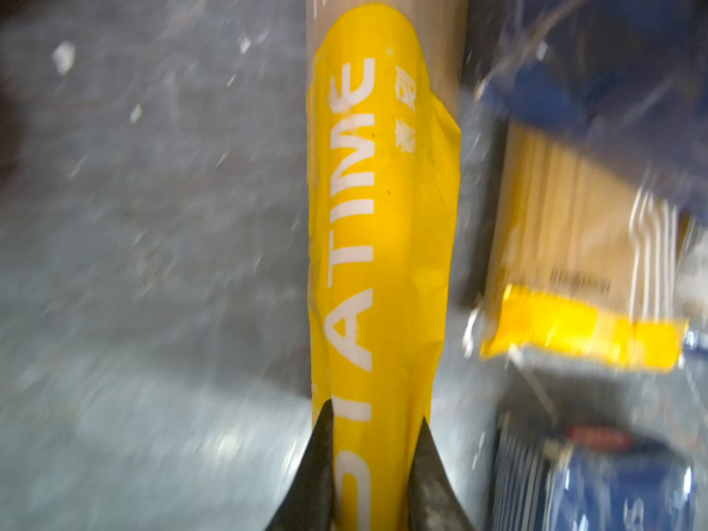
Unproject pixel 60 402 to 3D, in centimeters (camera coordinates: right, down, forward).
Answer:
(-11.4, 5.0, 12.7)

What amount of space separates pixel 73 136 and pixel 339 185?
127 mm

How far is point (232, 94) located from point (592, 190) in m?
0.155

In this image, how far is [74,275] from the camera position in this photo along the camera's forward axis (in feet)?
0.415

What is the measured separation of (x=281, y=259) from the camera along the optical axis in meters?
0.132

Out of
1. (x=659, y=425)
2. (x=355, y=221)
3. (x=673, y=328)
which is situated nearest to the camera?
(x=355, y=221)

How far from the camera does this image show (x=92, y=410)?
0.128 m

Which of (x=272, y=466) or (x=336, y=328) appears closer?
(x=336, y=328)

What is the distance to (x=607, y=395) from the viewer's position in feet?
0.475

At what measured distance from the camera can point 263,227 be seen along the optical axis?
5.18 inches

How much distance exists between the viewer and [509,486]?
0.411 feet

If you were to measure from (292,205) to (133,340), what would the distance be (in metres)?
0.082

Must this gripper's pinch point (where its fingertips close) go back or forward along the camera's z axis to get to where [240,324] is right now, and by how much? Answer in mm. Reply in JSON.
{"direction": "forward", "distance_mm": 35}

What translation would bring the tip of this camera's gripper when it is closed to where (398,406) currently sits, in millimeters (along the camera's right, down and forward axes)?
(5, -18, -30)

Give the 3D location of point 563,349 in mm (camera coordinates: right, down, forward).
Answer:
(83, 31, 114)

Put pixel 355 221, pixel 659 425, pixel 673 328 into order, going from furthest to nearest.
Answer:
pixel 659 425
pixel 673 328
pixel 355 221

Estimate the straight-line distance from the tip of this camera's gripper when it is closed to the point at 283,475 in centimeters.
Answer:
6.3

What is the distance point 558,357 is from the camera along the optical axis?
0.468ft

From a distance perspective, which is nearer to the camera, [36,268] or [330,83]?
[330,83]

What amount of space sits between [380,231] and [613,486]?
5.23 inches

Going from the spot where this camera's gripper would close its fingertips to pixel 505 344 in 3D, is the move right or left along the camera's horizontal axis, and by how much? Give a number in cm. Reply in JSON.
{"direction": "right", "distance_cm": 5.6}

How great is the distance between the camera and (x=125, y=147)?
128 millimetres

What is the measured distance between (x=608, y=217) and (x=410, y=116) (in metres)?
0.097

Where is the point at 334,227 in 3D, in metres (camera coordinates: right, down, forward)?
(-0.004, -0.009, 0.071)

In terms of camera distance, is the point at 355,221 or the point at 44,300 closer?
the point at 355,221

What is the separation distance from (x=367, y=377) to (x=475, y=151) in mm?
118

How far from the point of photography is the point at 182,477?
0.427ft
